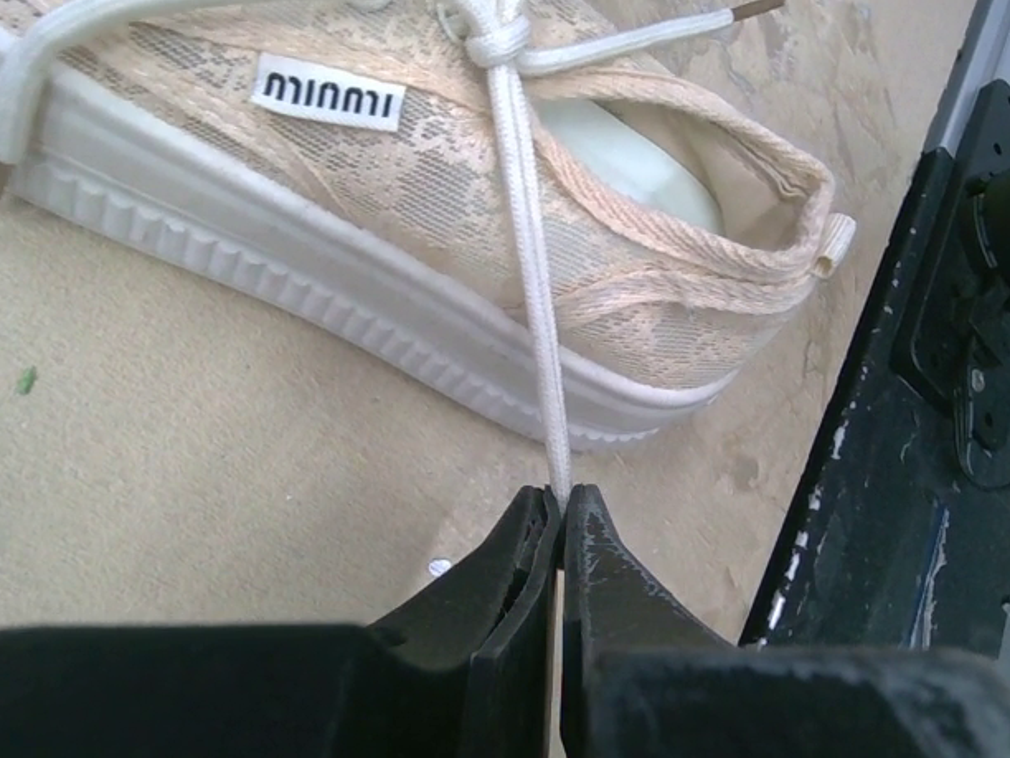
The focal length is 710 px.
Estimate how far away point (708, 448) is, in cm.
23.1
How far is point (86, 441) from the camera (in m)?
0.143
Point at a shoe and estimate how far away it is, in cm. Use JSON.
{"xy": [263, 137], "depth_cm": 12.1}
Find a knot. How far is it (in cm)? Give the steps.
Location: (490, 47)
Edge pixels: (471, 57), (530, 31)
Apparent size = √((530 - 471)² + (57 - 31)²) = 64 px
Real size ≈ 1.2 cm
Depth = focal length × real size / apparent size = 710 × 1.2 / 64 = 13.3 cm
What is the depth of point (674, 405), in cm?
17.0
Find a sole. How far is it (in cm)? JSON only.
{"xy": [121, 174], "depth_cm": 12.9}
